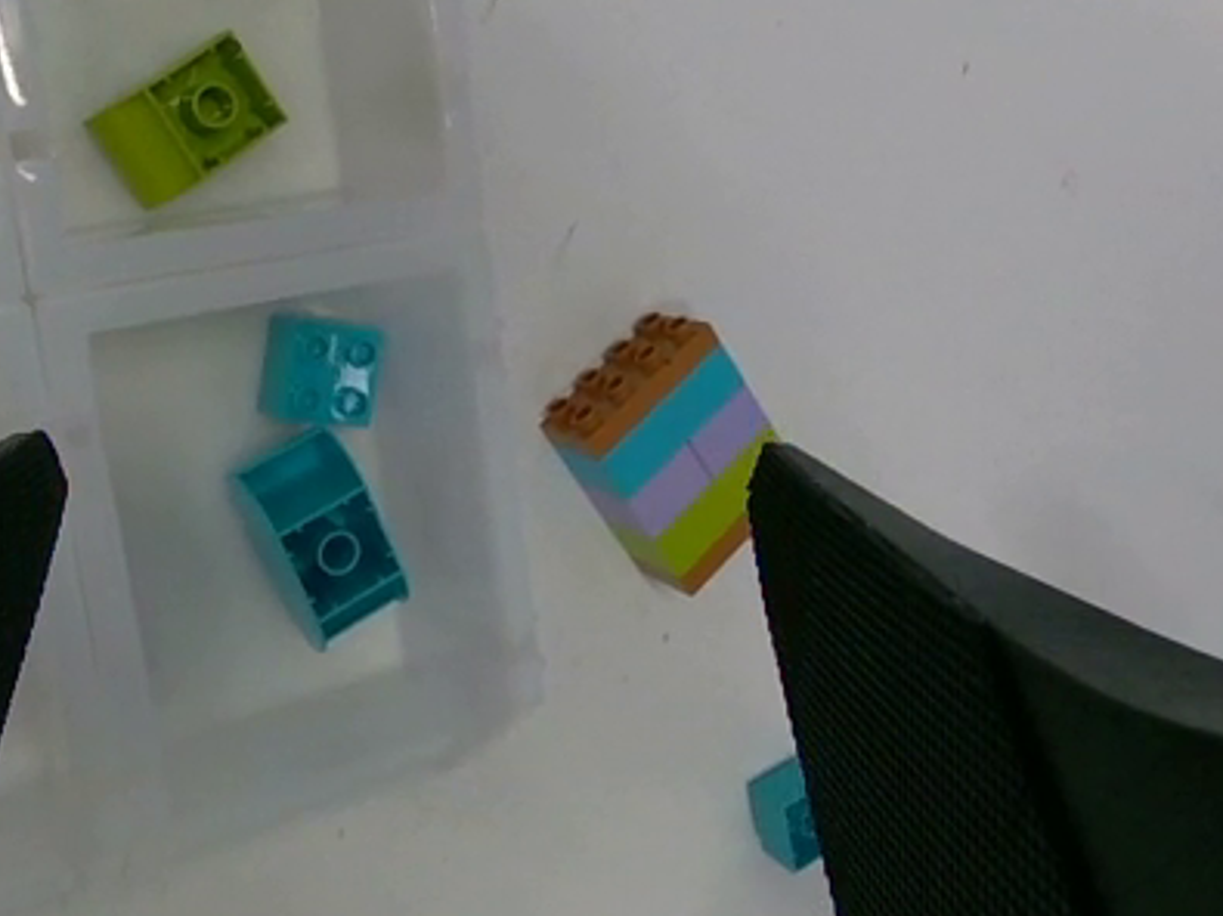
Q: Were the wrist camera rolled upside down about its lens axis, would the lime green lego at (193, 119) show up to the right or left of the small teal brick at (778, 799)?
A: Right
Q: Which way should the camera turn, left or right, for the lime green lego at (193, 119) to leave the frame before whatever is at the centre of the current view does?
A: Right
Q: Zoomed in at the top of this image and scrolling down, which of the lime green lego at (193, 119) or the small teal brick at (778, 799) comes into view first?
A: The lime green lego
